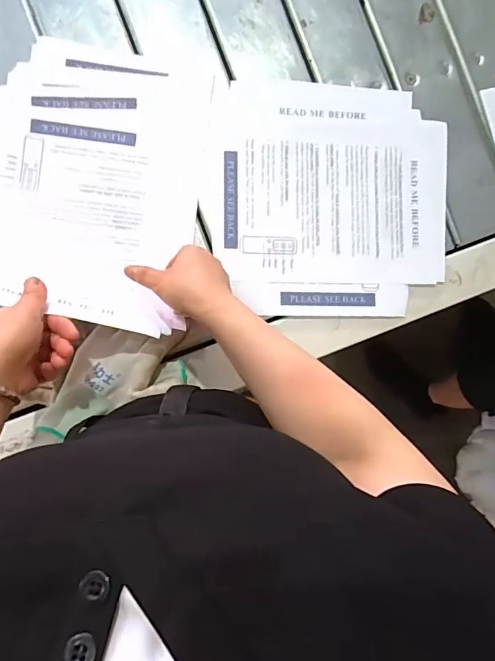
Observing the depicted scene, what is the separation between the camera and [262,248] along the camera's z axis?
53.9cm

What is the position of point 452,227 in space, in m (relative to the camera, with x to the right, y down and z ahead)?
(0.266, -0.134, 0.564)

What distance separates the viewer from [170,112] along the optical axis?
21.26 inches

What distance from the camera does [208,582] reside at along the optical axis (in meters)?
0.161

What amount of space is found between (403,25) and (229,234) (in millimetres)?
371

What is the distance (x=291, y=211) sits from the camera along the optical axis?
548 millimetres

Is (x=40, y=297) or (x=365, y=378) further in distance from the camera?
(x=365, y=378)

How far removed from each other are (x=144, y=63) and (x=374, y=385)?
0.966 m

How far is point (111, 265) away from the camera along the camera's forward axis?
0.512 metres

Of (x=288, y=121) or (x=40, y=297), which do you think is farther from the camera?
(x=288, y=121)

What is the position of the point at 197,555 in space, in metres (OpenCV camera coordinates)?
(-0.019, 0.086, 0.166)

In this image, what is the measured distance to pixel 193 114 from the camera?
542mm

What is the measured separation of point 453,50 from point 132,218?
18.88 inches

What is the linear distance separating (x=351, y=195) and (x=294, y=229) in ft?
0.288

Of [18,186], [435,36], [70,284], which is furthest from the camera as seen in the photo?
[435,36]

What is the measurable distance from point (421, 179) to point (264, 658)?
56.5 centimetres

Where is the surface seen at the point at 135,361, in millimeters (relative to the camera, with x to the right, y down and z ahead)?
(-121, 33, 477)

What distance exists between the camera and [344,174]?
0.557 metres

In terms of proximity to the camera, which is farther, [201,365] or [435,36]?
[435,36]

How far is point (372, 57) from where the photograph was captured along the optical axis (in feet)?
1.877

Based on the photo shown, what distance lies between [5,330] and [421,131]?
0.539 metres

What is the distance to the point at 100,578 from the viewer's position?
0.157m

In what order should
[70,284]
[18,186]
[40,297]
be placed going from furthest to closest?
1. [18,186]
2. [70,284]
3. [40,297]
